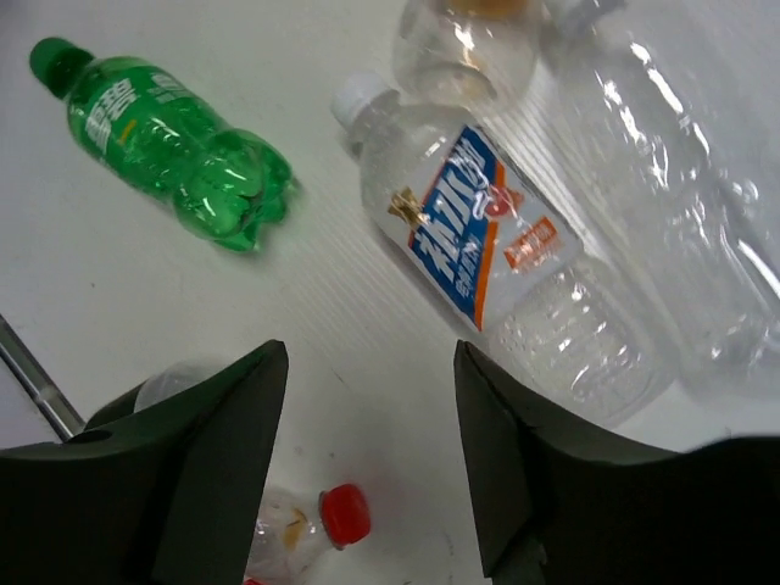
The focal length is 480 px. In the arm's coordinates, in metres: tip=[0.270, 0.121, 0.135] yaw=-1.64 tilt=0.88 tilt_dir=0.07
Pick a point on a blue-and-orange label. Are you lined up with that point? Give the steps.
Blue-and-orange label: pixel (488, 232)
Going straight down, the gripper lands at: (414, 325)
Offset right in the image ≈ 0.038 m
Offset up in the image ≈ 0.044 m
Image right, in the arm's axes = (cos(yaw), sin(yaw)) = (cos(-1.64), sin(-1.64)) = (-0.069, -0.998)
Image up, in the arm's axes = (-sin(yaw), cos(yaw)) = (0.998, -0.069)
Move = offset right × image right + offset up × image up = 0.038 × (-0.069, -0.998) + 0.044 × (0.998, -0.069) = (0.041, -0.041) m
New position = tip + move = (0.270, 0.121) + (0.041, -0.041) = (0.311, 0.080) m
Length of the move = √(0.041² + (-0.041)²) = 0.058 m
Lined up (within 0.02 m)? 0.058 ≥ 0.02, so no
